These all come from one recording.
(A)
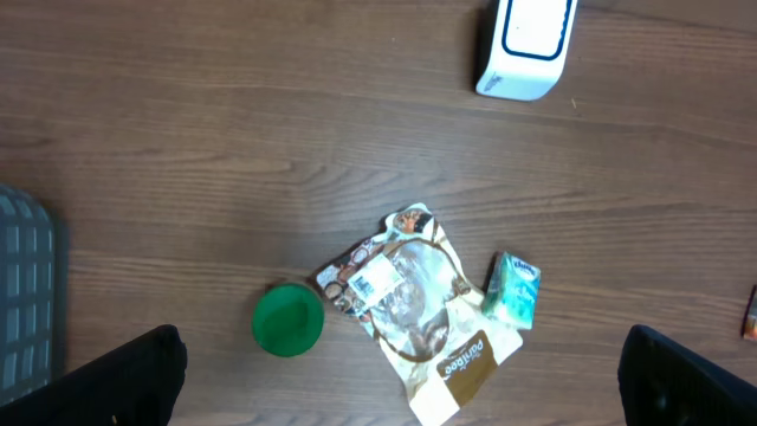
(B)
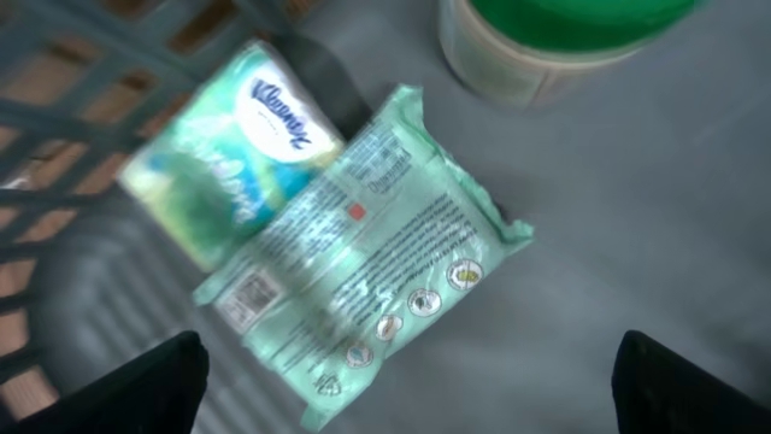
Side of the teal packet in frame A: right.
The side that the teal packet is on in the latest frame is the left.
